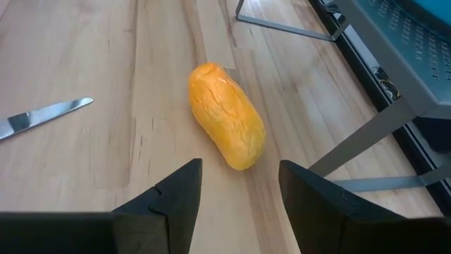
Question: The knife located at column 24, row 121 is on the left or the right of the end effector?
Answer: left

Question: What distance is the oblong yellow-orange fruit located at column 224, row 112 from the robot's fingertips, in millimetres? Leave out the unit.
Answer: 112

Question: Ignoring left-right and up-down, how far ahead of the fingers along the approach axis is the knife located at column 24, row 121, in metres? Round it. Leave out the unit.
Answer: 0.09

